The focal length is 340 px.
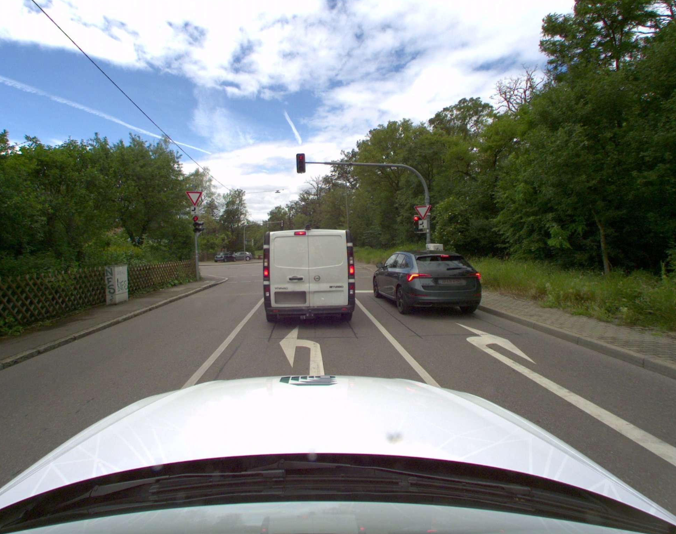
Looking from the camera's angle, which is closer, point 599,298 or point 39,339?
point 39,339

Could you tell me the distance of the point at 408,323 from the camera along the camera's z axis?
7.21 meters

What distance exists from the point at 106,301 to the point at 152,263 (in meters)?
4.39

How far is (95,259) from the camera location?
10682 millimetres

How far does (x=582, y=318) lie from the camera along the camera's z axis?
22.7 feet

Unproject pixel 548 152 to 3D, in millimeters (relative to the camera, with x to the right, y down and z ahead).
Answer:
(7356, -4031, 12706)

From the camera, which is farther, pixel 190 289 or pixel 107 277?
pixel 190 289

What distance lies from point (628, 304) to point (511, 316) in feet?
6.01

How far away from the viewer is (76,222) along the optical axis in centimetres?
997

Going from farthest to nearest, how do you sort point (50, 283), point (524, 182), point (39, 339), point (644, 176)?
1. point (524, 182)
2. point (644, 176)
3. point (50, 283)
4. point (39, 339)

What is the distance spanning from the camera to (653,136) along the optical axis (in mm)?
10698

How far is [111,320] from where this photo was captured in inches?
285

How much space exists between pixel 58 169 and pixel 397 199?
28615 millimetres

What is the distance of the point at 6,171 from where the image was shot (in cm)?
638

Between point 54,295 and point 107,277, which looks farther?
point 107,277

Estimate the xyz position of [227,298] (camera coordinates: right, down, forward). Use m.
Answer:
(-3.68, 1.01, 10.94)

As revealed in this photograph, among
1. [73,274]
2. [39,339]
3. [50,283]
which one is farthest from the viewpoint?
[73,274]

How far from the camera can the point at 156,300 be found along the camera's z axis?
33.3 feet

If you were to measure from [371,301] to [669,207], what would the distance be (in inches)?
387

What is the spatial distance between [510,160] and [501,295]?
10281 millimetres

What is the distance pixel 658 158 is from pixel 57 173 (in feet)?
54.2

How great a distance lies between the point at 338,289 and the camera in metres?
6.76

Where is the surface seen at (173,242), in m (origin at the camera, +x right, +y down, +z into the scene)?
(-8.58, -1.24, 16.81)
